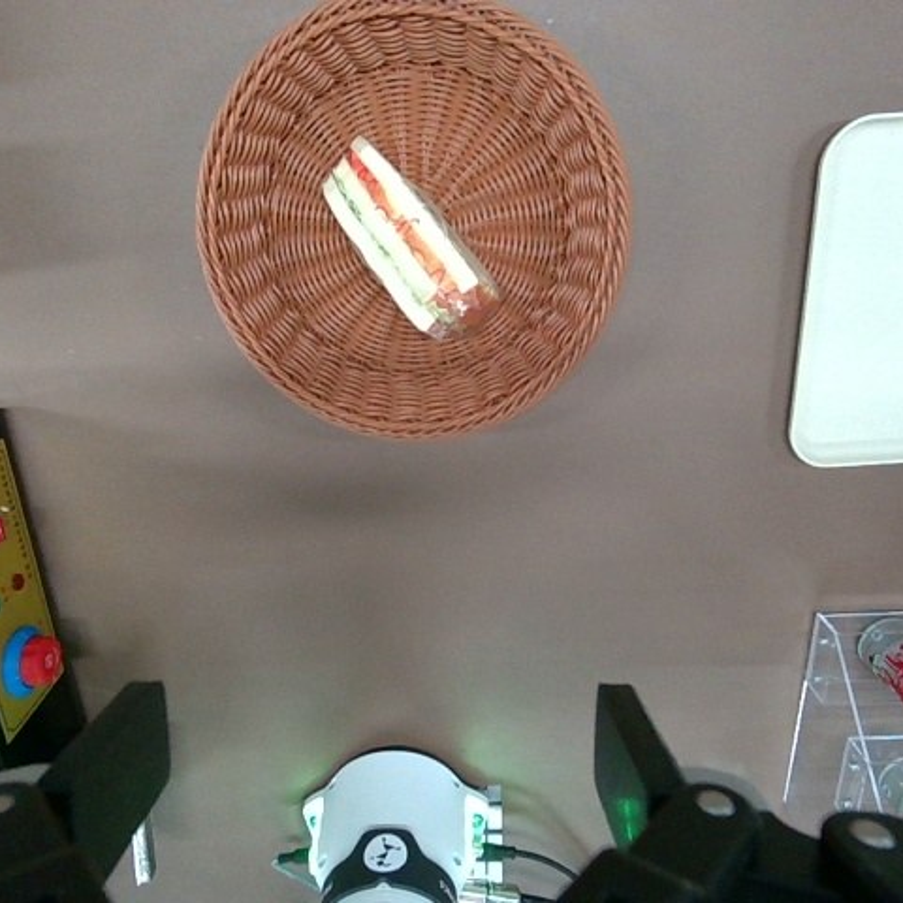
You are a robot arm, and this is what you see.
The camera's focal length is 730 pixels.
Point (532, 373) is 4.7 centimetres above the tabletop.
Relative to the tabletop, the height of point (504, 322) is 1.5 centimetres.
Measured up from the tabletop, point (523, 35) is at 5.6 centimetres.
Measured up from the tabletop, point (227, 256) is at 4.5 centimetres.
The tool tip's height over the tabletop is 43.7 centimetres.
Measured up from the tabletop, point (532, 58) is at 5.4 centimetres.
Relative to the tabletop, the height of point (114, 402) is 0.0 centimetres.
